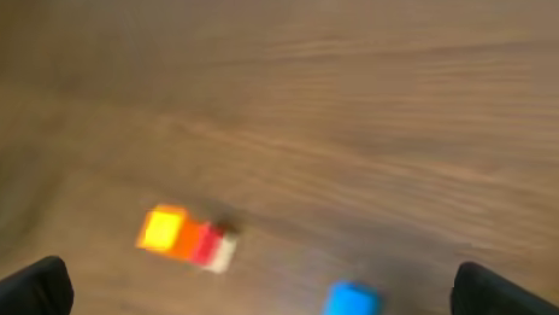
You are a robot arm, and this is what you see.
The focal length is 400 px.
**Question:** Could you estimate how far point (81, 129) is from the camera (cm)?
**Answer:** Looks like 46.1 cm.

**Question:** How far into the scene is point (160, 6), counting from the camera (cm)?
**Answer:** 51.9 cm.

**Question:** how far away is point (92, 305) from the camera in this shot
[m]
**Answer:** I'd say 0.344 m.

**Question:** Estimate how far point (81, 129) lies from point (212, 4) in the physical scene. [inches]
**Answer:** About 8.7 in apart.

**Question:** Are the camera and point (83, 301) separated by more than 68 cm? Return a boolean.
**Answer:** false

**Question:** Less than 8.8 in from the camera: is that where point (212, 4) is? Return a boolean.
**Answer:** false

